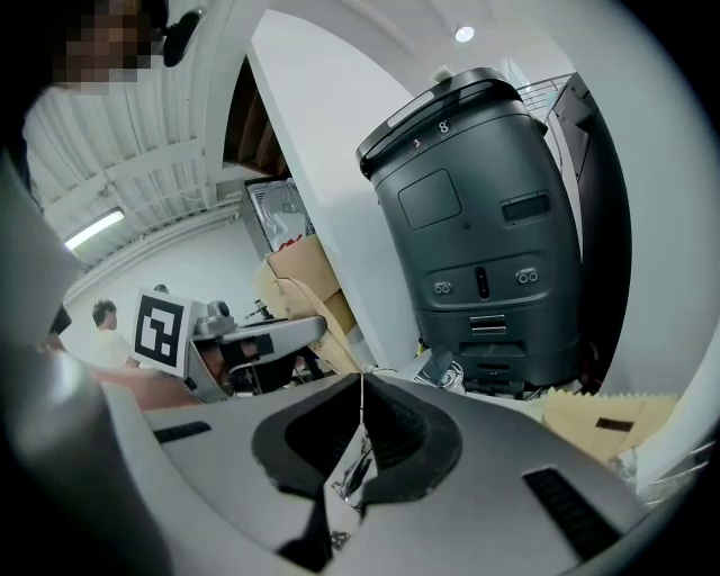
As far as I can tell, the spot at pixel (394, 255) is 31.6 inches from the camera.
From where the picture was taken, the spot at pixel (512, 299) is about 14.0 inches away.
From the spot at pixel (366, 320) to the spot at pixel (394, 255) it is 13.3 inches.
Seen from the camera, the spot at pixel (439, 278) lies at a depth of 18.9 inches.
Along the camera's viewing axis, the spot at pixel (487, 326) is 16.7 inches out.
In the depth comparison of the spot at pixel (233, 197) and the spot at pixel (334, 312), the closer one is the spot at pixel (334, 312).
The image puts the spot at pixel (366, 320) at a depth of 27.4 inches.
